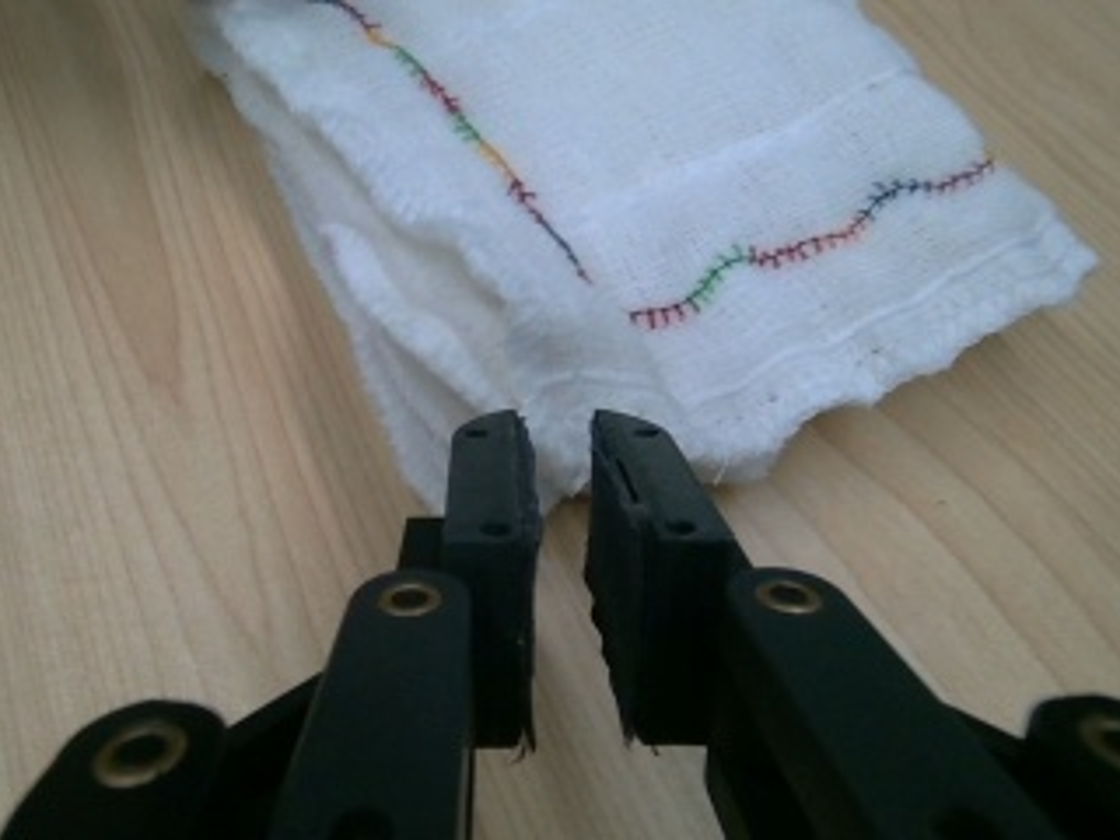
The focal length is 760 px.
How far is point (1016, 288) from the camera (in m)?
0.131
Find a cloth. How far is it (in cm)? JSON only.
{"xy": [659, 215], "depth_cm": 13.4}
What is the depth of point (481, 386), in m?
0.108
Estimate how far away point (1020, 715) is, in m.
0.124
